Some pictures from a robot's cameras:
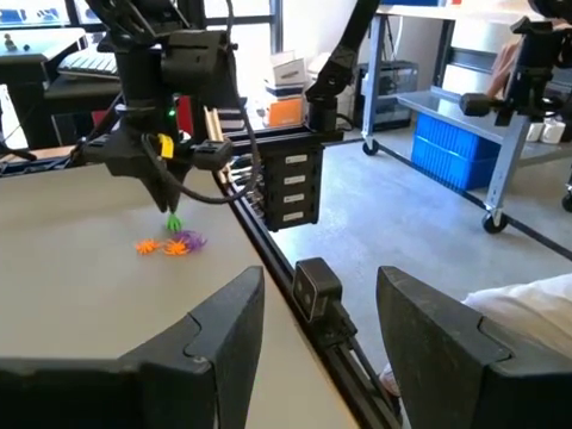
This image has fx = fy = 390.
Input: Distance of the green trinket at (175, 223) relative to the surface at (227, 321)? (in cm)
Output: around 45.7cm
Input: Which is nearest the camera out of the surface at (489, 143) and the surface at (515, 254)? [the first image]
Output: the surface at (515, 254)
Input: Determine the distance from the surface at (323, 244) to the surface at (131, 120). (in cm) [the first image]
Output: around 149.0cm
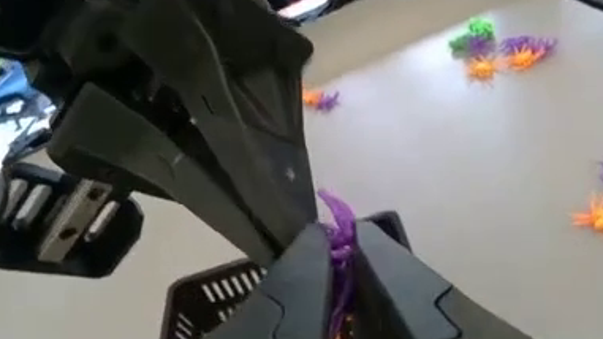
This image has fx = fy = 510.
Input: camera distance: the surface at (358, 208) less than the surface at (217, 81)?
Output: no
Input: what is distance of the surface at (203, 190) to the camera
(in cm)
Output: around 14.8cm
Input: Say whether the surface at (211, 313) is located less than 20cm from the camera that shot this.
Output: no
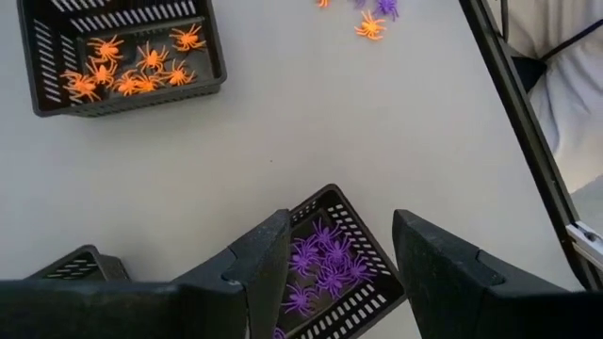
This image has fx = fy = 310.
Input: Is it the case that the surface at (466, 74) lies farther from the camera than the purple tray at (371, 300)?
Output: yes
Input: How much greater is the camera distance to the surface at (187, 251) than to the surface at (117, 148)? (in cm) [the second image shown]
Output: around 29.4cm
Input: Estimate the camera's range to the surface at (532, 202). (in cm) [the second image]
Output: around 35.5cm
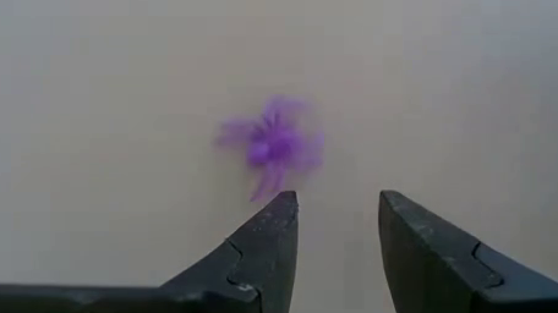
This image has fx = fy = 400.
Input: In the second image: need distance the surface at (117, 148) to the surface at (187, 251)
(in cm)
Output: around 30.7cm
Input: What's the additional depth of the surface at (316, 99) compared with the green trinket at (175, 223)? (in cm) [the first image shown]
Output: around 23.1cm
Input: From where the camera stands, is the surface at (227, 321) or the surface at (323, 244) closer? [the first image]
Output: the surface at (227, 321)
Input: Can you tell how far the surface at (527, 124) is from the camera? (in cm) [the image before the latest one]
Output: around 33.2cm
